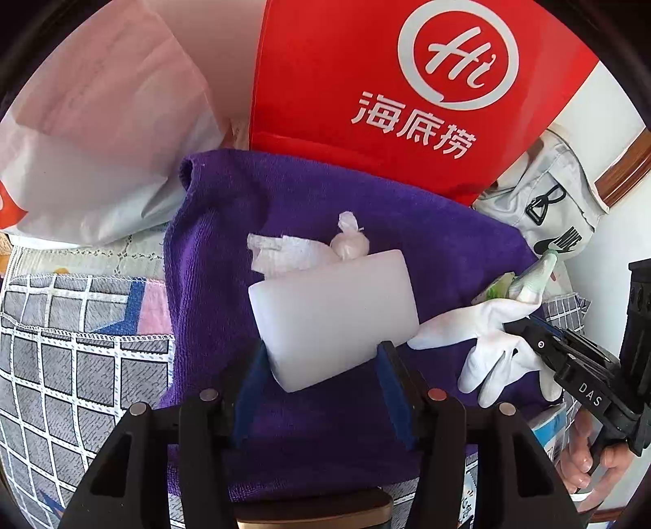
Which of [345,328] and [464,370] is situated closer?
[345,328]

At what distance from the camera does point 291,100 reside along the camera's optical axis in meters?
0.125

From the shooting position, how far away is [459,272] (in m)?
0.207

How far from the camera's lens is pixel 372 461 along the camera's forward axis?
0.113m

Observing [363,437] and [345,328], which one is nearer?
[345,328]

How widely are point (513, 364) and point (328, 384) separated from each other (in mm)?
141

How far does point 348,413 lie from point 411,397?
0.253ft

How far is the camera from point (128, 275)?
0.443 feet

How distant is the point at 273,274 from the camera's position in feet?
0.491

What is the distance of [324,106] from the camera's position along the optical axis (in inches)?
5.12

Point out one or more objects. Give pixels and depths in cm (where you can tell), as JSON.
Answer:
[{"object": "crumpled tissue", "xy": [285, 252], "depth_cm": 15.1}, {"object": "white plastic bag", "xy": [94, 134]}, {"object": "small knotted white pouch", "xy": [350, 244], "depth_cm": 16.6}, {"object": "checkered blanket", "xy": [61, 346]}, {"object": "white foam block", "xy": [334, 313], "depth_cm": 10.7}, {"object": "purple towel", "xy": [427, 244], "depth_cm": 20.6}]

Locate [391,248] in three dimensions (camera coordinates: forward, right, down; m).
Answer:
(0.194, 0.056, -0.027)

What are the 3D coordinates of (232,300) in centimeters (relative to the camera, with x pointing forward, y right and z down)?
(13.5, -5.0, 1.0)

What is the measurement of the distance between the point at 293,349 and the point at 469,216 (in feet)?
0.688

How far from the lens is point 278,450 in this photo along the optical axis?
0.109m

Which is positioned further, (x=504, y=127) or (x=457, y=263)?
(x=457, y=263)

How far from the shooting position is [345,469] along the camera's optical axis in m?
0.104

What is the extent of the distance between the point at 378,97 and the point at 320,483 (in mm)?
215
